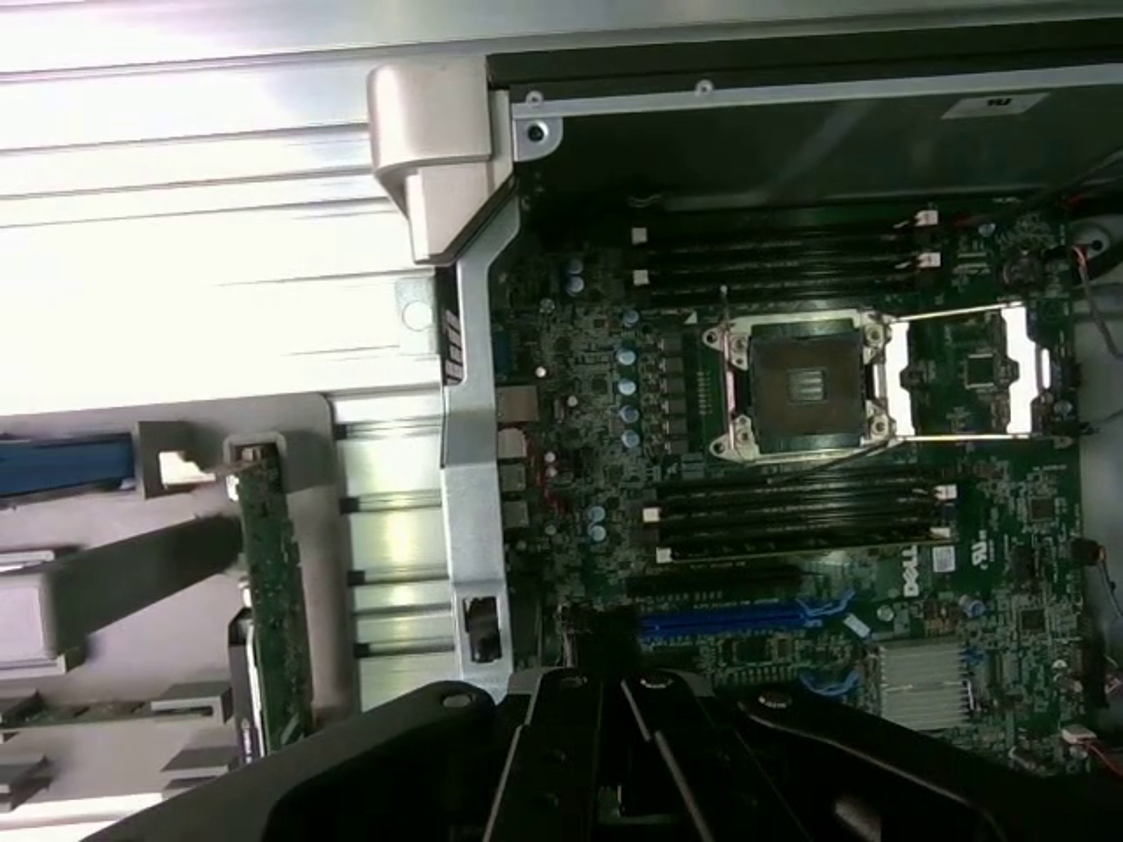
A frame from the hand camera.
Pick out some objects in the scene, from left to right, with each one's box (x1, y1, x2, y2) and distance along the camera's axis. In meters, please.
- blue plastic part: [0, 433, 135, 498], 0.262 m
- green circuit board: [235, 446, 314, 753], 0.314 m
- green circuit board: [491, 200, 1086, 772], 0.357 m
- blue plastic part: [493, 332, 514, 377], 0.346 m
- blue plastic part: [640, 602, 846, 640], 0.352 m
- blue plastic part: [797, 668, 860, 698], 0.354 m
- silver heat sink: [881, 639, 970, 731], 0.354 m

